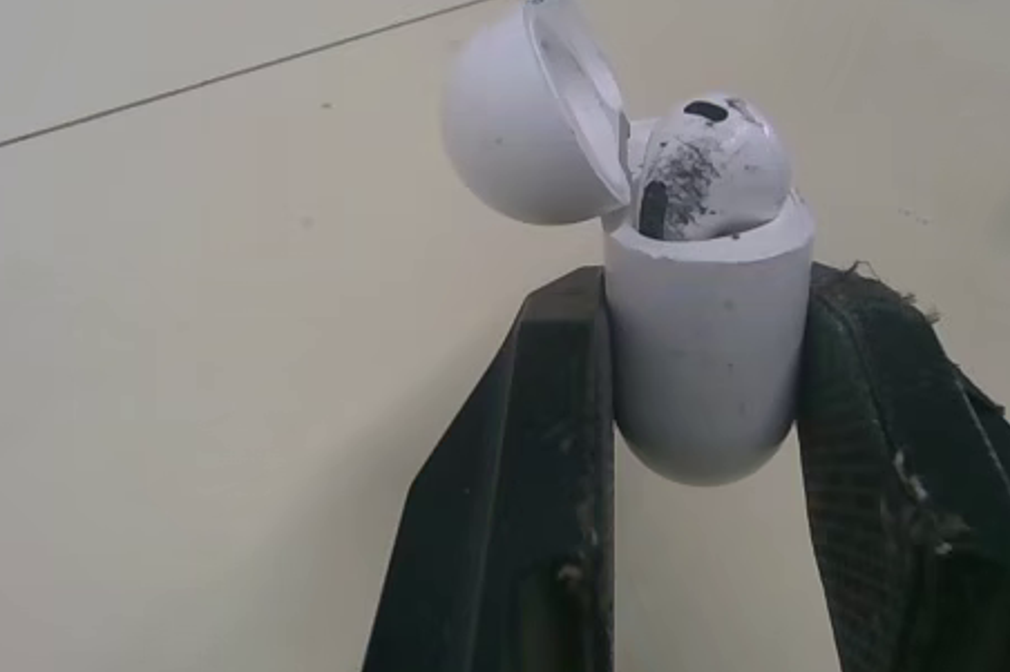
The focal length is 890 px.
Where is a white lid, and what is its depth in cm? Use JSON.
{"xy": [532, 112], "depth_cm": 7.3}
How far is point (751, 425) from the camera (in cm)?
8.1
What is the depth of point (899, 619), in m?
0.063
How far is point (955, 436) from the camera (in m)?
0.065
